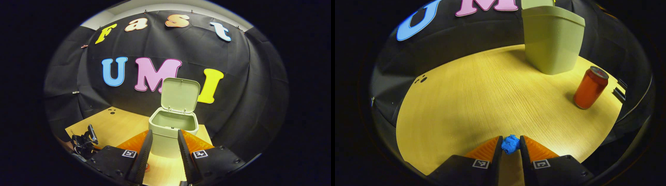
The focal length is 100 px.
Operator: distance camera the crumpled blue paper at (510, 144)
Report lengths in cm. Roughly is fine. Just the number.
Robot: 12
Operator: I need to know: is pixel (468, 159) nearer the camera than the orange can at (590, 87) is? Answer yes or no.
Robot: Yes
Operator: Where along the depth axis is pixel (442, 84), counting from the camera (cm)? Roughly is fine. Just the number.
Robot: 34
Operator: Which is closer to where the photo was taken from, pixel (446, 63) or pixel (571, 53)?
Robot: pixel (571, 53)
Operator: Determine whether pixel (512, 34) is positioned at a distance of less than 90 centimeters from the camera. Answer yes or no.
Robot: Yes
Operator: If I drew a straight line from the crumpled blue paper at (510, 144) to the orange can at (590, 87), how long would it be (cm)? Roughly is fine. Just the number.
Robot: 20
